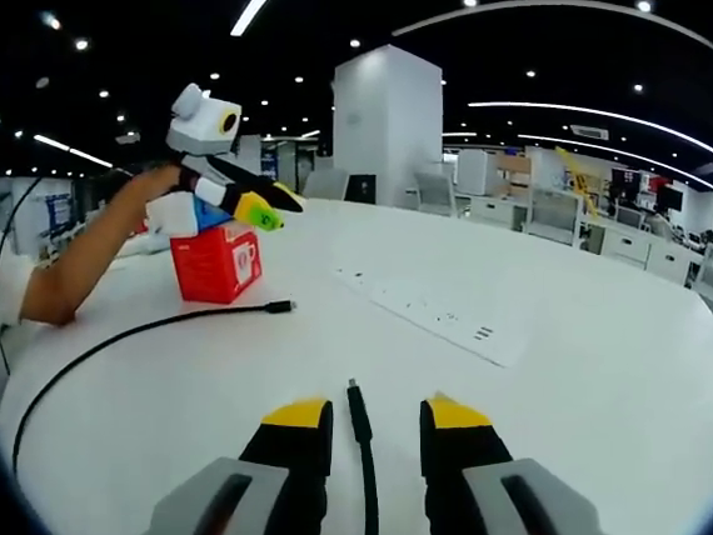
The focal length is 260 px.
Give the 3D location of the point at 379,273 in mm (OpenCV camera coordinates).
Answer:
(33, 8, 381)

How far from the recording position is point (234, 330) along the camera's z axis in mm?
242

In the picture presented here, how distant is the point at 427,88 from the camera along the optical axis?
253.2cm

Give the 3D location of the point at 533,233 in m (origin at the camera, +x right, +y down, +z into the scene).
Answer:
(1.327, -0.266, 1.664)

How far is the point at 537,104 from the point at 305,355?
5.05 metres

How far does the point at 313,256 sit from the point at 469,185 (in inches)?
78.38

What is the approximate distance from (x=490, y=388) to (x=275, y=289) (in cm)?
27.2

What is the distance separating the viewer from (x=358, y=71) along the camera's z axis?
8.424 feet

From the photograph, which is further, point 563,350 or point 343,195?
point 343,195

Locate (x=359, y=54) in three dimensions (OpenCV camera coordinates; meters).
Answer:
(-0.011, -2.750, 2.599)

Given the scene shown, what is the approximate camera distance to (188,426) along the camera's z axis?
12.9 cm

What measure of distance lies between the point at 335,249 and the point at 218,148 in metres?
0.29

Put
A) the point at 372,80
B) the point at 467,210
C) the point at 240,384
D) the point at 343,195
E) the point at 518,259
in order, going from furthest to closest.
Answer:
the point at 372,80, the point at 467,210, the point at 343,195, the point at 518,259, the point at 240,384

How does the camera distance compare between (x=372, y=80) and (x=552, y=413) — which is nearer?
(x=552, y=413)

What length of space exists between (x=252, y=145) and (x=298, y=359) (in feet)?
20.03

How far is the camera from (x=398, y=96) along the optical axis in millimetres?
2374

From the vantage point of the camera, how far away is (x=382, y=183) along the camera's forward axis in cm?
263.0

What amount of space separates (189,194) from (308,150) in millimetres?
5509

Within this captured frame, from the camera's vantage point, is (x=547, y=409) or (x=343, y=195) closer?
(x=547, y=409)

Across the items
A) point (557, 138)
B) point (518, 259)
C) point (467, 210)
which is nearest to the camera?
point (518, 259)

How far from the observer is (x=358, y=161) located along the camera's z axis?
112.33 inches

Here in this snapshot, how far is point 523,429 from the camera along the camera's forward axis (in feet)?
0.40

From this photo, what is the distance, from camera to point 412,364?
19.9 centimetres
